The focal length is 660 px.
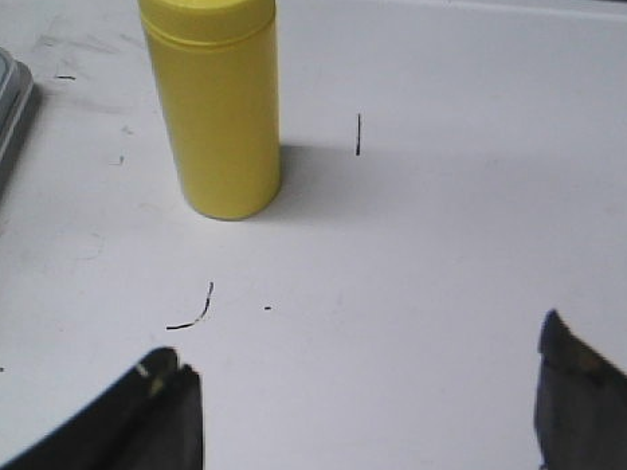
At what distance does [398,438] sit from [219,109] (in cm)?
19.2

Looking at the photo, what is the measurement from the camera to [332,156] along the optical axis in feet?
1.467

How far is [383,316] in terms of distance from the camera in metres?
0.385

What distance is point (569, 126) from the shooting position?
0.469 meters

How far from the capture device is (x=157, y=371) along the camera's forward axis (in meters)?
0.102

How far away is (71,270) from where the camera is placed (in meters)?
0.394

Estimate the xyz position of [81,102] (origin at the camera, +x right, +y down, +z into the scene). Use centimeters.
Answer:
(-15.9, -9.1, 46.2)

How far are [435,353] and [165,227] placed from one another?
0.588 feet

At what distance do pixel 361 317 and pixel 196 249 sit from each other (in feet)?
0.355

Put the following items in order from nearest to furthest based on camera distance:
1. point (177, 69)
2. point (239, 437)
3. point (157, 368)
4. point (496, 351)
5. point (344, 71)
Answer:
point (157, 368)
point (177, 69)
point (239, 437)
point (496, 351)
point (344, 71)

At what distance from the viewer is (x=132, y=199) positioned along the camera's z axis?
42.3cm

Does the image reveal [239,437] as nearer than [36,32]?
Yes

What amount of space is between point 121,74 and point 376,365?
27.7 centimetres

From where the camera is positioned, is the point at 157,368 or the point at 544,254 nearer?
the point at 157,368

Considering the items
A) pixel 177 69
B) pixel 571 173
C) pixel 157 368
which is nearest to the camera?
pixel 157 368

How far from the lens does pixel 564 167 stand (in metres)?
0.448

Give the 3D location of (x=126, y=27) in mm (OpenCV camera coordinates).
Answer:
(-140, -156, 504)

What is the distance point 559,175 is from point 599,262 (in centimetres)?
6.9

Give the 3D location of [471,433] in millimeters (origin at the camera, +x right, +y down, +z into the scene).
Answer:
(84, 104, 351)

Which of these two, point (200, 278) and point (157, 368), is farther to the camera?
point (200, 278)

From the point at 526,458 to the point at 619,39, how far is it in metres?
0.353

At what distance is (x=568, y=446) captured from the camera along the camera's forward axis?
0.325 ft

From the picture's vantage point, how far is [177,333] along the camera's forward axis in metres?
0.377
